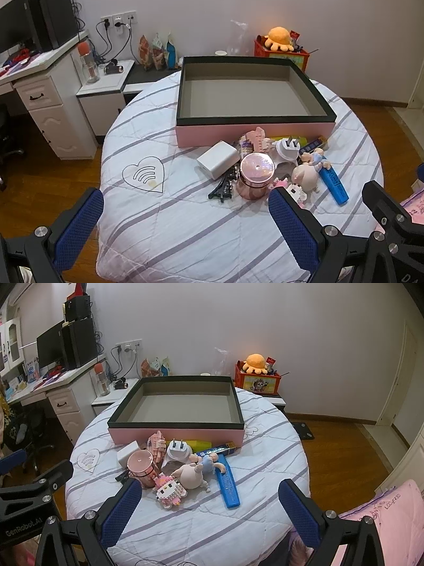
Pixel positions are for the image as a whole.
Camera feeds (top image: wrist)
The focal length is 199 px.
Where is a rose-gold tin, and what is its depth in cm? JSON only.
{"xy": [256, 173], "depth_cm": 22.8}
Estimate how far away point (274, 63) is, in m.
0.451
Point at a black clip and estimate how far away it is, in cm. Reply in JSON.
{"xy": [222, 187], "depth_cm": 25.9}
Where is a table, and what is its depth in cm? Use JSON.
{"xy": [189, 228], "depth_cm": 22.6}
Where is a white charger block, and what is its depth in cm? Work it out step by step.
Location: (217, 159)
Edges: (203, 171), (233, 146)
Size in the image = √((233 - 203)² + (171 - 146)²) = 39 px
Real size ≈ 5.5 cm
Distance = focal length × real size / size in the image = 199 × 5.5 / 39 = 28.1 cm
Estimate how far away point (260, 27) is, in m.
1.136
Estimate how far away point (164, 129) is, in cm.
36.3
